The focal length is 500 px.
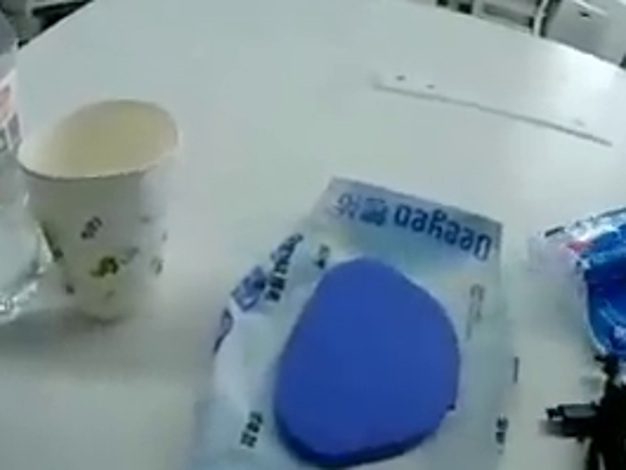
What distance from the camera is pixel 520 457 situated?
183 millimetres

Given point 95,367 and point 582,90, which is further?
point 582,90

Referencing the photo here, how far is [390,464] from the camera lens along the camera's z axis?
17.4 cm

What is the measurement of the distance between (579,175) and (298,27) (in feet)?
1.37

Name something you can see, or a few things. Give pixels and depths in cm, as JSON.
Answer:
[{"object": "big blue pack", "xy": [360, 381], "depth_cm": 19.6}]

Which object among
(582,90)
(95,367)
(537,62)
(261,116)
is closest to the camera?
(95,367)

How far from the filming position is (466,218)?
26.8cm

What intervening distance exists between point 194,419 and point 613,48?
383.2cm

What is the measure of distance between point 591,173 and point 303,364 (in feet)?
1.24

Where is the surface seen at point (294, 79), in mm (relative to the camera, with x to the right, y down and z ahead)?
(-25, -154, 479)

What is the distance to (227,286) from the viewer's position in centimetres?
24.6

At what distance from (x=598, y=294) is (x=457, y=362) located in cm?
10.7

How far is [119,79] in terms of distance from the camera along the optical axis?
17.63 inches

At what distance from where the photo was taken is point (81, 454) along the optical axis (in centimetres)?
16.8

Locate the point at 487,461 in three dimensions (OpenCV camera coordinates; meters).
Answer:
(0.065, 0.086, 0.168)

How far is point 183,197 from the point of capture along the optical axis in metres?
0.30

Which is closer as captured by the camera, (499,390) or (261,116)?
(499,390)

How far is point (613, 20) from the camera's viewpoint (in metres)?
3.00
